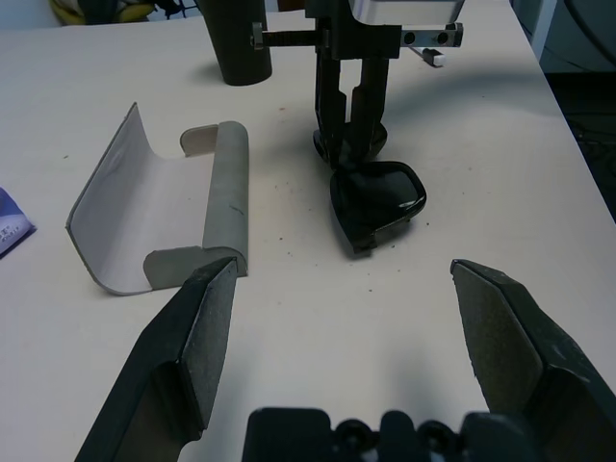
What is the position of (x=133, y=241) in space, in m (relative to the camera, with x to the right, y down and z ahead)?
(-0.112, 0.004, 0.241)

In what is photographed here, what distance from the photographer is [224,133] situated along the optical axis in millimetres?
285

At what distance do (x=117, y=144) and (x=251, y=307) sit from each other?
0.477 feet

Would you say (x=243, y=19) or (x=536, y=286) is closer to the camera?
(x=536, y=286)

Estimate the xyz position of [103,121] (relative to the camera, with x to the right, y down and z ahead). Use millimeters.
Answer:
(-219, -120, 400)

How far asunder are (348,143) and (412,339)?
134 millimetres

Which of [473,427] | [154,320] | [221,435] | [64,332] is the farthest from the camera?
[64,332]

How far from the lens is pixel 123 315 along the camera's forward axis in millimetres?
201

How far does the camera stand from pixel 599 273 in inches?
7.14

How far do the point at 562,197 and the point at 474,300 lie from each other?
16.4 cm

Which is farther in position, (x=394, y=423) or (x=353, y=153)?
(x=353, y=153)

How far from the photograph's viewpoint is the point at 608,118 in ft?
5.150

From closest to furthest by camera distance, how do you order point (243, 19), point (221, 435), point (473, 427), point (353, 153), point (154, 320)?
point (473, 427), point (154, 320), point (221, 435), point (353, 153), point (243, 19)

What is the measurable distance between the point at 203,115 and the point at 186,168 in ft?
0.335

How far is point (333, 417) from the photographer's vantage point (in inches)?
5.85

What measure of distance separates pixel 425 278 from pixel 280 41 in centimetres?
16.3

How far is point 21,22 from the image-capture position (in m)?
1.378

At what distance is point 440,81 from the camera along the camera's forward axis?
373mm

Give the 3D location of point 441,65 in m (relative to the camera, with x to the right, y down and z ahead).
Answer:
(0.142, -0.181, 0.402)

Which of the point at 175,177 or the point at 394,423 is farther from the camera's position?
the point at 175,177

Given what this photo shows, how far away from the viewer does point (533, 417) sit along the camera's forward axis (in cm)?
7.6

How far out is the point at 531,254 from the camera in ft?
0.643

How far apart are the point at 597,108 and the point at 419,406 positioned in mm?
2037
